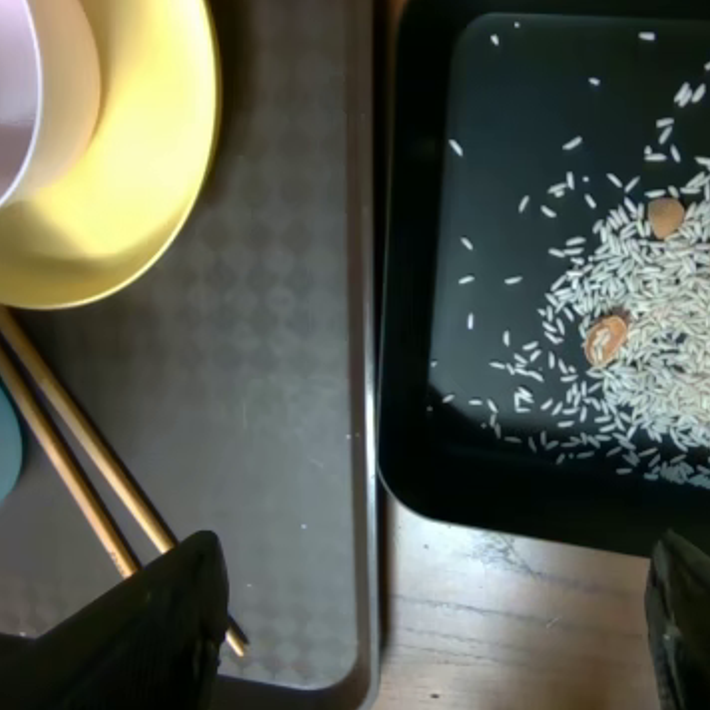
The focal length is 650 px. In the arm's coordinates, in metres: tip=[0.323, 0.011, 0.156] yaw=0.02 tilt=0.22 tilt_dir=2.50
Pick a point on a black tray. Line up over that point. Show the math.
Black tray: pixel (471, 481)
Going straight down, the gripper lands at: (506, 320)
Offset right in the picture: about -0.011 m
Offset up in the picture: about -0.065 m
Picture right, in the arm's axes = (cos(yaw), sin(yaw)) = (cos(0.02), sin(0.02)) = (1.000, 0.020)
Picture up, in the arm's axes = (-sin(yaw), cos(yaw)) = (-0.020, 1.000)
Move = offset right * picture right + offset up * picture up = -0.011 * (1.000, 0.020) + (-0.065) * (-0.020, 1.000) = (-0.010, -0.065) m
Target = tip + move = (0.323, 0.011) + (-0.010, -0.065) = (0.313, -0.054) m
Distance to move = sqrt((-0.010)^2 + (-0.065)^2) = 0.066 m
Lined up before the move (within 0.02 m)? 0.066 >= 0.02, so no
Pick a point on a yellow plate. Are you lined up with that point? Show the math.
Yellow plate: pixel (72, 242)
Going straight down, the gripper lands at: (506, 320)
Offset right in the picture: about -0.186 m
Offset up in the picture: about 0.026 m
Picture right, in the arm's axes = (cos(yaw), sin(yaw)) = (cos(0.02), sin(0.02)) = (1.000, 0.020)
Picture up, in the arm's axes = (-sin(yaw), cos(yaw)) = (-0.020, 1.000)
Move = offset right * picture right + offset up * picture up = -0.186 * (1.000, 0.020) + 0.026 * (-0.020, 1.000) = (-0.187, 0.022) m
Target = tip + move = (0.323, 0.011) + (-0.187, 0.022) = (0.136, 0.033) m
Distance to move = sqrt((-0.187)^2 + 0.022^2) = 0.188 m
Lined up (within 0.02 m)? 0.188 >= 0.02, so no
